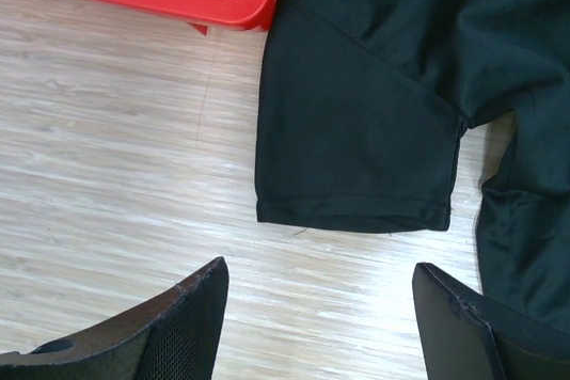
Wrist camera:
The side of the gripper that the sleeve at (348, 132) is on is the right.
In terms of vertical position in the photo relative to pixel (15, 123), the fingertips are further down.
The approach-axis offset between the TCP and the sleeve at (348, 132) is 152 mm.
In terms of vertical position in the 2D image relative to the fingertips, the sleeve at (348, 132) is further up.
